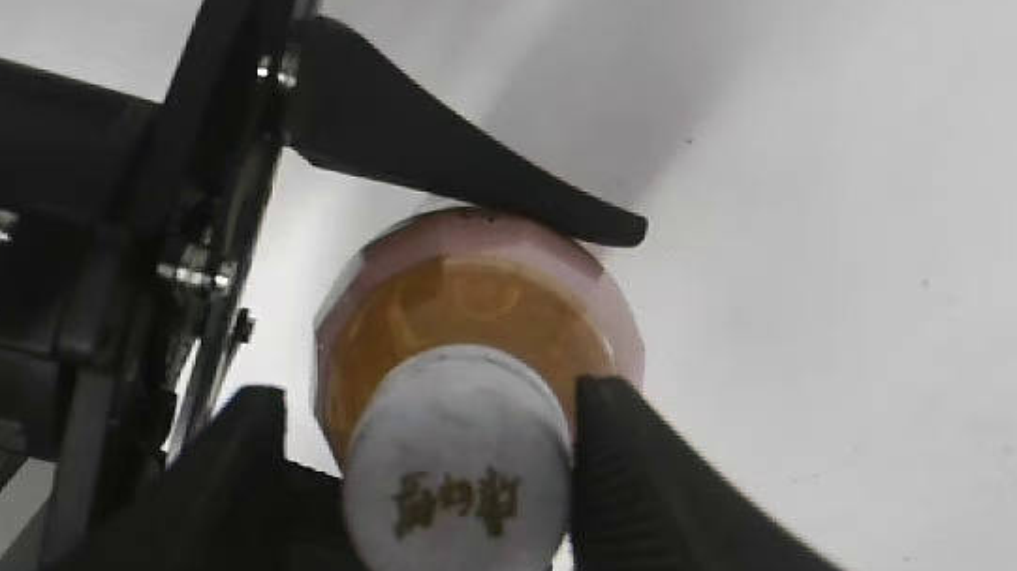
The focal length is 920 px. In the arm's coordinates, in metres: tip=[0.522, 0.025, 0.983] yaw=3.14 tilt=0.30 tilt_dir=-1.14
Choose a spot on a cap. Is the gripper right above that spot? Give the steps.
Cap: at (455, 494)
Going straight down, the gripper lands at: (431, 450)
Gap right in the image: about 0.004 m
Gap up in the image: about -0.004 m
Image right, in the arm's axes = (cos(yaw), sin(yaw)) = (cos(3.14), sin(3.14)) = (-1.000, 0.002)
Image up, in the arm's axes = (-sin(yaw), cos(yaw)) = (-0.002, -1.000)
Move = gap right * image right + gap up * image up = 0.004 * (-1.000, 0.002) + (-0.004) * (-0.002, -1.000) = (-0.004, 0.004) m
Goal = tip + move = (0.522, 0.025) + (-0.004, 0.004) = (0.518, 0.029) m
Distance to move = sqrt((-0.004)^2 + 0.004^2) = 0.006 m
Lined up (within 0.02 m)? 0.006 < 0.02, so yes
